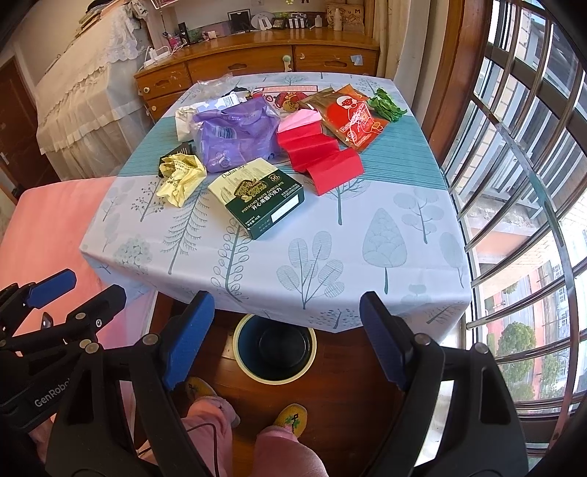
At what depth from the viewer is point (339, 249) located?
0.907ft

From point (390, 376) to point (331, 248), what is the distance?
211mm

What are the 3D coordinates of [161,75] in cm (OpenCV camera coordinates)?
(-62.7, -77.2, 79.3)

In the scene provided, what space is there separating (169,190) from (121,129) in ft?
3.779

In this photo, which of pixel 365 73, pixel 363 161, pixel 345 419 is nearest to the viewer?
pixel 363 161

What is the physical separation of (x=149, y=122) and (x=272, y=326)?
1354 mm

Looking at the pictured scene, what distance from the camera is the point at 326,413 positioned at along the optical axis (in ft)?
2.114

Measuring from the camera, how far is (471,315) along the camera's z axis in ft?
1.385

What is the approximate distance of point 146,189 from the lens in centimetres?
37.5

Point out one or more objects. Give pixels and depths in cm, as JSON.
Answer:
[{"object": "dark round bin", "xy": [275, 347], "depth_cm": 74.9}, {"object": "crumpled yellow wrapper", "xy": [182, 176], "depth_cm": 32.2}, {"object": "red snack packet", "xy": [357, 119], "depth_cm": 35.7}, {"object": "green chocolate box", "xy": [256, 198], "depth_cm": 27.0}, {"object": "purple plastic bag", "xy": [234, 135], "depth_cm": 31.4}]

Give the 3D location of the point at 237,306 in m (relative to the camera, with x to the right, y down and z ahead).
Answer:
(-0.070, 0.106, 0.297)

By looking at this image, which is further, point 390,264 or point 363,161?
point 363,161

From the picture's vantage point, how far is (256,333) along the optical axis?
28.85 inches

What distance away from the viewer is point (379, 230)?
28.4 centimetres

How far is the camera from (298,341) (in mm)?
743

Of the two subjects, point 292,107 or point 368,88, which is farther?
point 368,88

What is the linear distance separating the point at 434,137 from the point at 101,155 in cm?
193.5

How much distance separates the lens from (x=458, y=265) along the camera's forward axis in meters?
0.244
